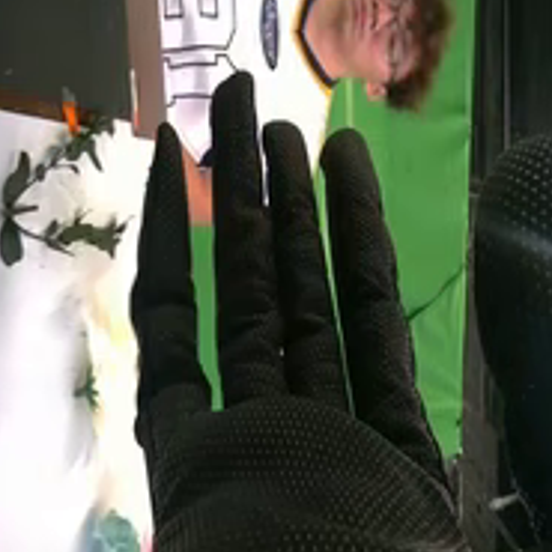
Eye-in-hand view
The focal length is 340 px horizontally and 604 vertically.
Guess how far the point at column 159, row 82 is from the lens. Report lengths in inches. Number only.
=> 18
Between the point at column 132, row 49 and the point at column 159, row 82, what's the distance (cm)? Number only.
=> 10
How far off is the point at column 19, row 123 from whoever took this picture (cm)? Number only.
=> 19
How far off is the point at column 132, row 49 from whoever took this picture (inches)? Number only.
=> 14
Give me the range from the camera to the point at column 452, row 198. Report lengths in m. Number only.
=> 1.54
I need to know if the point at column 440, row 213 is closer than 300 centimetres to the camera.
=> Yes
